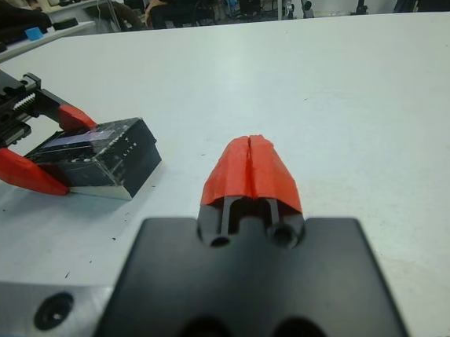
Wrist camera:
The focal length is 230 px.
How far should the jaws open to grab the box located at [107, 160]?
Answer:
55 mm.
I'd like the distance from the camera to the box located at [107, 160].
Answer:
157 mm.
